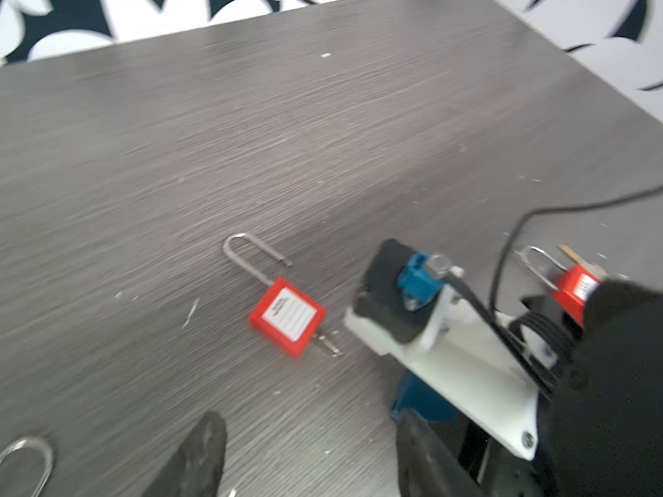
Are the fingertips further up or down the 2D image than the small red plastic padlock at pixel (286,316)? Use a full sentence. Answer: In the 2D image, the fingertips appear further down.
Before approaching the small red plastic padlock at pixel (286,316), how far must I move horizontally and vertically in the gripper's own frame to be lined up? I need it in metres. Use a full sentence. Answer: In gripper coordinates, pointing the fingers straight at the small red plastic padlock at pixel (286,316) calls for a shift of 0.013 m to the left and 0.067 m down.
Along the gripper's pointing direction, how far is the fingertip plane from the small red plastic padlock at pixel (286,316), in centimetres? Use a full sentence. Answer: The forward distance from the fingertips along the gripper's pointing direction to the small red plastic padlock at pixel (286,316) is 13.5 cm.
